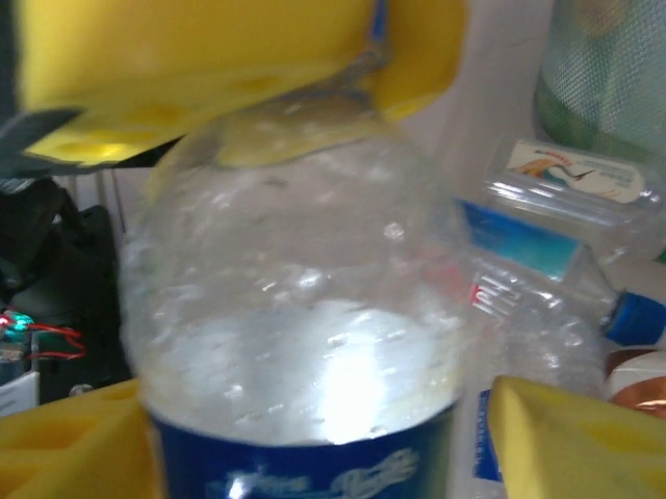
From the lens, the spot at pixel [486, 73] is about 0.412 metres away.
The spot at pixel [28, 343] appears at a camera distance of 0.317 metres.
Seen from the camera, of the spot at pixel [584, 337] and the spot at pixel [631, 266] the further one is the spot at pixel [631, 266].
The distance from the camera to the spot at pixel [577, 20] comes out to 0.255 metres.
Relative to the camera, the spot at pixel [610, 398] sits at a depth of 0.199 metres.
